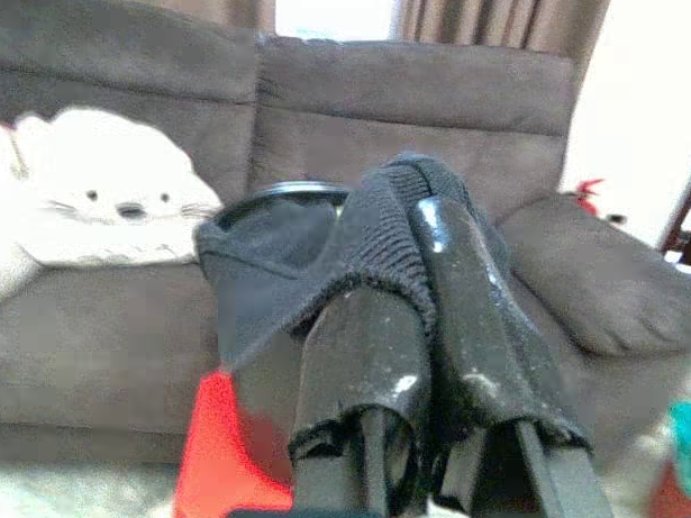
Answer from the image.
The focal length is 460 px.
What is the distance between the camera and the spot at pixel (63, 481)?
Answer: roughly 95.8 cm
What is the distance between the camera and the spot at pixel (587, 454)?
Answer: roughly 6.3 cm
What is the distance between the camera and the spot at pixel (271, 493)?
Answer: roughly 52.7 cm
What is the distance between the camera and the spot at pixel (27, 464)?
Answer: roughly 98.1 cm
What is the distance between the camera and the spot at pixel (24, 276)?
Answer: roughly 78.9 cm
